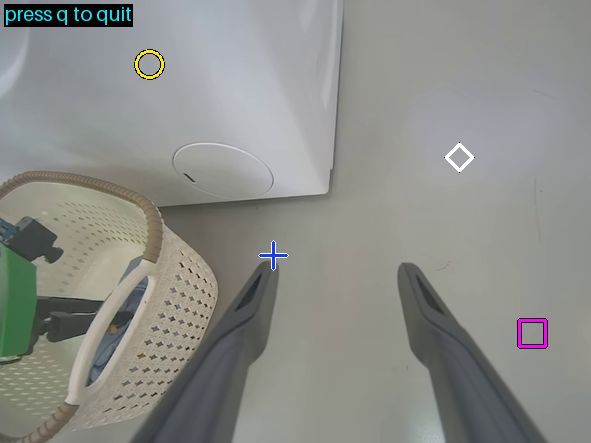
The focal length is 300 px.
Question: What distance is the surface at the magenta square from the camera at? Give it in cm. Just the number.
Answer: 24.5

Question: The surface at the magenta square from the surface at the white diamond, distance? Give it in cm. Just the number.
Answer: 20.8

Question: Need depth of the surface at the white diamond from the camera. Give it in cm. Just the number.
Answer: 35.0

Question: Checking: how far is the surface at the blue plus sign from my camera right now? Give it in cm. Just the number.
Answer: 37.0

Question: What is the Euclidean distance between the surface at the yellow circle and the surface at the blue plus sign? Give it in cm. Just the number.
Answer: 22.5

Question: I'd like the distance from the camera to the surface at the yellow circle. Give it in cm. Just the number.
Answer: 22.6

